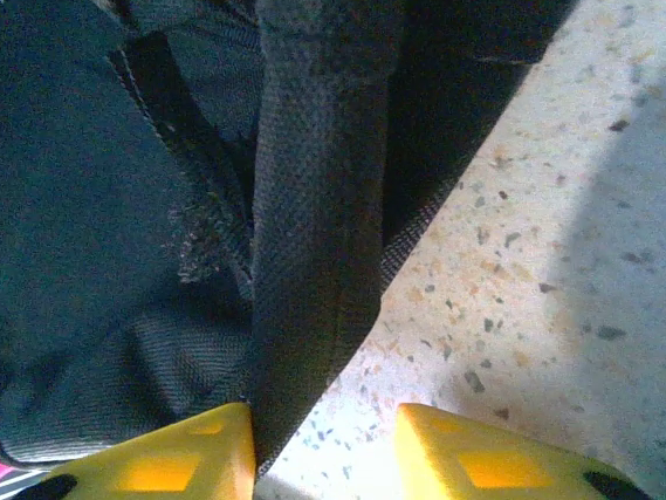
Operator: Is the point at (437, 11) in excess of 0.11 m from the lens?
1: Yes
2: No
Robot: 2
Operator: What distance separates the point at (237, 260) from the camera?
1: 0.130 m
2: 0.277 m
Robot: 1
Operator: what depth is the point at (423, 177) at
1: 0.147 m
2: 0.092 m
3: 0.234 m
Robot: 2
